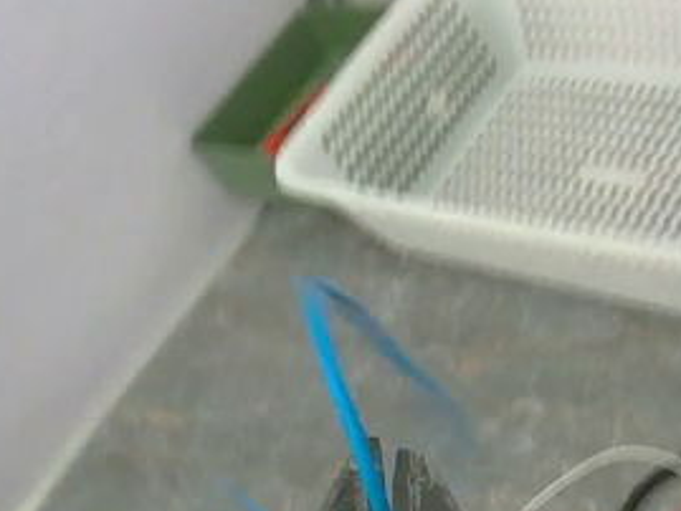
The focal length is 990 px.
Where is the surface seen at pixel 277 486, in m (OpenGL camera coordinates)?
(-0.040, -0.148, -0.625)

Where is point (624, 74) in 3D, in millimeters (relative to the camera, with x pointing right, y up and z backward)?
(208, 132, -725)

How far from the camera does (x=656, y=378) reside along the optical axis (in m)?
0.55

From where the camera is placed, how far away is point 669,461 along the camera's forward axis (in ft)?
1.66

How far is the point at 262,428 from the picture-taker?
667 millimetres

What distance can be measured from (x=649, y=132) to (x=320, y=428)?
301mm

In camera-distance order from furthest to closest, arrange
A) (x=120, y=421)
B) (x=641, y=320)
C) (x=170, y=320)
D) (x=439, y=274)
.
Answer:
(x=170, y=320)
(x=120, y=421)
(x=439, y=274)
(x=641, y=320)

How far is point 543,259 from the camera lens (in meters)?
0.58

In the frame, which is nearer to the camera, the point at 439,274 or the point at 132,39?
the point at 439,274

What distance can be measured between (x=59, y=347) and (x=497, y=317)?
37.0 centimetres

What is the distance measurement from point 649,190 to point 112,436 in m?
0.42

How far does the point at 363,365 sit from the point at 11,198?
0.30 meters

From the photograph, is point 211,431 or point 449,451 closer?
point 449,451

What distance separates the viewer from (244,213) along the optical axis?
85.5cm

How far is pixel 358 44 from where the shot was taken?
90.9 centimetres

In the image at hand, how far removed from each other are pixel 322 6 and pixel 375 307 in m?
0.34

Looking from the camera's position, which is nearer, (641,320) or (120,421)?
(641,320)

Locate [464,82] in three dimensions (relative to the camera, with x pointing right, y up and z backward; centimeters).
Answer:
(9.6, 13.2, -76.8)

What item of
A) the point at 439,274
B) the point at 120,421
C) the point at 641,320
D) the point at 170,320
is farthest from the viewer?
the point at 170,320

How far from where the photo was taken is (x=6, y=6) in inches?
28.76

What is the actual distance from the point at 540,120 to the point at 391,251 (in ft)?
0.49

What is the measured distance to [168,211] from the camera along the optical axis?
85.6 centimetres

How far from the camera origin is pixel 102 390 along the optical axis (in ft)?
2.74
